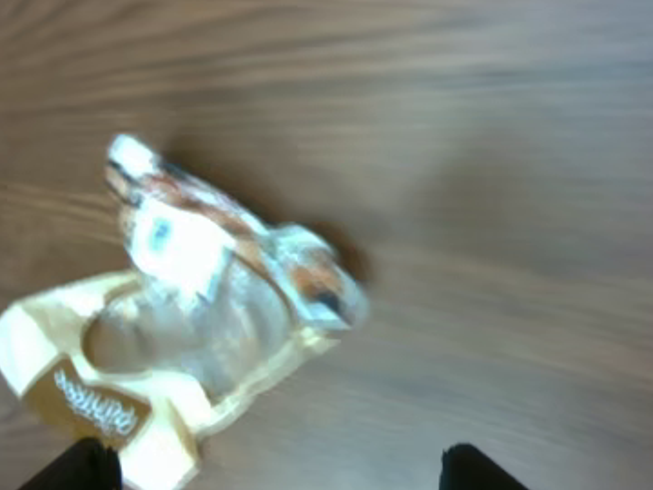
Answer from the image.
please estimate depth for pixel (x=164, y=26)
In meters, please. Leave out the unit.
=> 0.340
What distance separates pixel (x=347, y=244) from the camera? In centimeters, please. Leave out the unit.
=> 33.2
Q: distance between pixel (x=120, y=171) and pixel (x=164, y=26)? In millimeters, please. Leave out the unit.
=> 94
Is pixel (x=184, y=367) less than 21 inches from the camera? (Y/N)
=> Y
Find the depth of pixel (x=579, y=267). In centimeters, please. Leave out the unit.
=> 30.3
